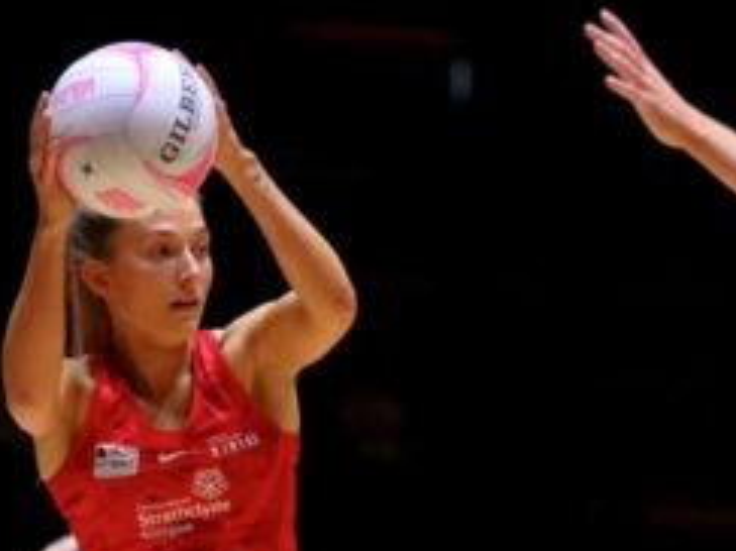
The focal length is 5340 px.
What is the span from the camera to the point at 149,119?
821 centimetres

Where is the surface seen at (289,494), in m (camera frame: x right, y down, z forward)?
(-0.13, 0.35, 8.49)

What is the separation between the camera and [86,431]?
8.47 meters

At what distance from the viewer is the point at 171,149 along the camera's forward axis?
823cm

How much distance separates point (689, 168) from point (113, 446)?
15.8 metres

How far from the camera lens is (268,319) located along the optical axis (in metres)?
8.63

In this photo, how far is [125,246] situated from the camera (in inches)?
342

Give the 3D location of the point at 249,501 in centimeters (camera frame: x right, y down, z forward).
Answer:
(-19, 35, 838)

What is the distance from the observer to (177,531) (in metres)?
8.33

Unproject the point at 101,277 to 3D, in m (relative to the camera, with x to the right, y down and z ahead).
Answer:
(-0.44, 0.00, 8.78)

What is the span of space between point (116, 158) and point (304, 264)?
1.13 ft

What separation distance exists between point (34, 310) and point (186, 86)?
1.44ft

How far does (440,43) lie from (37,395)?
16355 millimetres

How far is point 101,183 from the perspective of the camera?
27.1ft

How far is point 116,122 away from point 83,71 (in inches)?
10.2

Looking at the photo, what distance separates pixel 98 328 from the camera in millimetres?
8928

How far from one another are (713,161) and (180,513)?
1713mm

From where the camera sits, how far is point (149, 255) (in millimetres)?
8651
